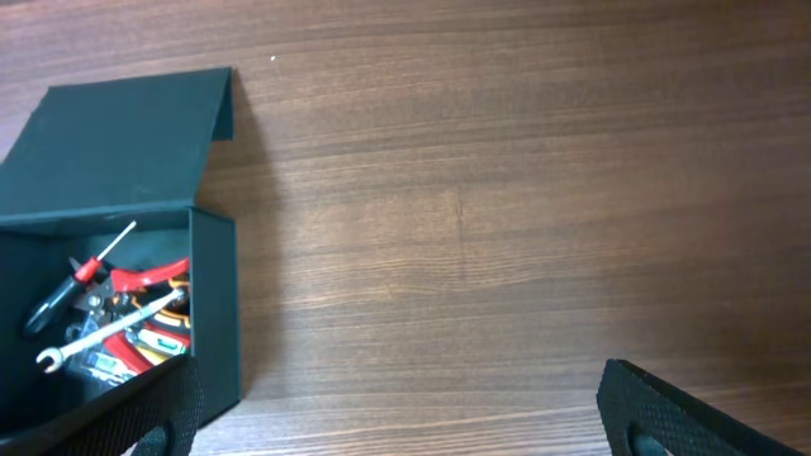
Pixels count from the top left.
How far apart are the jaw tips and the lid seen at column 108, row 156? About 40.1 cm.
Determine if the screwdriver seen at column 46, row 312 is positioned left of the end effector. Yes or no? Yes
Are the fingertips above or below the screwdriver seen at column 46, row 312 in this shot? In the shot, the fingertips are below the screwdriver seen at column 46, row 312.
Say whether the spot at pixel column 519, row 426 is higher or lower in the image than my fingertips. The spot at pixel column 519, row 426 is lower in the image.
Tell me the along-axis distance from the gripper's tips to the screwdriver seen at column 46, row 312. It's 24.4 cm.
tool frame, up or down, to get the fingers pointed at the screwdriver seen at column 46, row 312 You'd move down.
